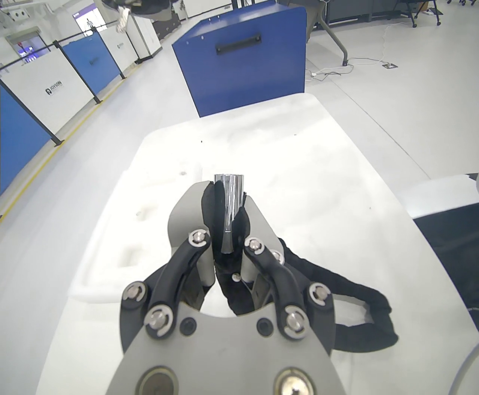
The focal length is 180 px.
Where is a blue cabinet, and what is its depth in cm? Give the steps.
Location: (243, 67)
Endpoints: (181, 71), (305, 41)
Size in the image = sqrt((305 - 181)^2 + (71 - 41)^2) = 128 px
Physical size ≈ 40.3 cm
Distance = focal length * physical size / size in the image = 180 * 40.3 / 128 = 56.7 cm
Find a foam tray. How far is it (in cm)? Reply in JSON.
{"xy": [123, 231], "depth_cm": 34.9}
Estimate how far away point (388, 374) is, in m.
0.16
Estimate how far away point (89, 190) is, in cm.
163.8
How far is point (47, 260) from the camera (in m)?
1.23
